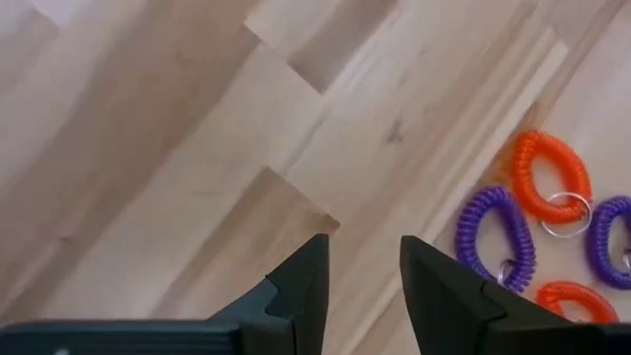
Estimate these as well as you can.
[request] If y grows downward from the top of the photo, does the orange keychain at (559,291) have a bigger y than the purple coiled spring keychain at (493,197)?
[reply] yes
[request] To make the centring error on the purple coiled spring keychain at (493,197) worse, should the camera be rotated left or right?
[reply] left
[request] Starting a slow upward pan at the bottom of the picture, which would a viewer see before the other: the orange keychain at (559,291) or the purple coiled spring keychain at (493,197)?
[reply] the orange keychain
